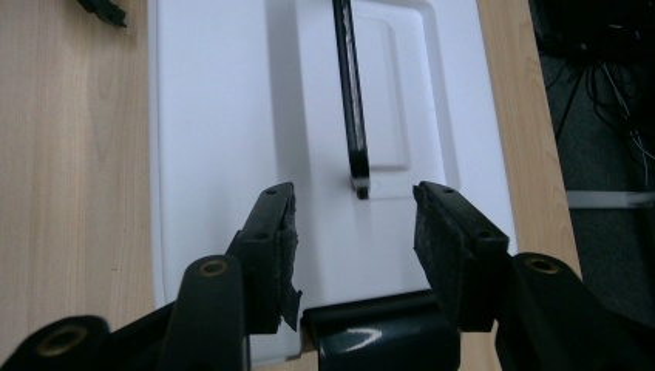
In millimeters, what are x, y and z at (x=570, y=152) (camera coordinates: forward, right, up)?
(1292, 945, 128)

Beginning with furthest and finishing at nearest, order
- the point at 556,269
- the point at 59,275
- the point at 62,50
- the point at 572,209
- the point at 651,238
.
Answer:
the point at 651,238 > the point at 572,209 > the point at 62,50 > the point at 59,275 > the point at 556,269

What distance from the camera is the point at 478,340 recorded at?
0.33 metres

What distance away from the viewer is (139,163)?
0.26 meters

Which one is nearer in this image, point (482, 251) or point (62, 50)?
point (482, 251)

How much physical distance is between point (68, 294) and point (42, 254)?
0.03m

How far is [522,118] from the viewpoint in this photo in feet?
1.29

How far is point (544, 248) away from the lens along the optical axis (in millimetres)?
375

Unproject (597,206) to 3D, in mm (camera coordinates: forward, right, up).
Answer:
(1254, 1017, -80)

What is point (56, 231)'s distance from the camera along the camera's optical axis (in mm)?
237

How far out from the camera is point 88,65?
0.26 metres

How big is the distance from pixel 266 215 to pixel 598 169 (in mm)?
1656

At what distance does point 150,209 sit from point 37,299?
0.296 feet

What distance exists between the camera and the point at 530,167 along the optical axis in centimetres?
38.6

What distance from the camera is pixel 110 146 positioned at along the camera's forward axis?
25.6cm

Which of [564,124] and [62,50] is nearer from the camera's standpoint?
[62,50]

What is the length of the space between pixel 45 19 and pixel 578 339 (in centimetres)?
35.8

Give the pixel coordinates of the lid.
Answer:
(215,116)
